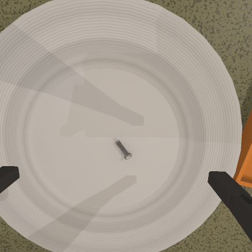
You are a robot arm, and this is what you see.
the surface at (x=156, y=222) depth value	6.1 inches
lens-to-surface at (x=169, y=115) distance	5.6 inches
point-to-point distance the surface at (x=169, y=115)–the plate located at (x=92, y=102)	2.6 inches
